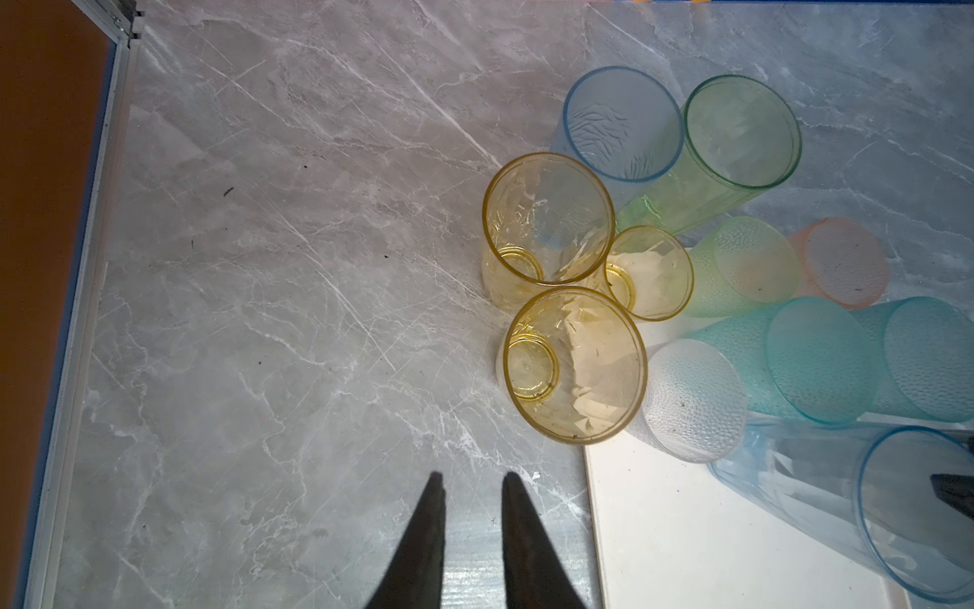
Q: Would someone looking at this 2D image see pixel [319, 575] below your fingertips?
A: Yes.
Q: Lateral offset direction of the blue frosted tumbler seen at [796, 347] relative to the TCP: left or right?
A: The blue frosted tumbler seen at [796, 347]? right.
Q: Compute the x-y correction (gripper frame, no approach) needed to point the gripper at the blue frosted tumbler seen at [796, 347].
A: It's 21.7 centimetres right and 4.1 centimetres down in the gripper's frame.
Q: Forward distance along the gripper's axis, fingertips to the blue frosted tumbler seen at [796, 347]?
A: About 12.5 centimetres along the axis.
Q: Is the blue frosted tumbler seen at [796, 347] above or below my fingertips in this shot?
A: In the shot, the blue frosted tumbler seen at [796, 347] is above the fingertips.
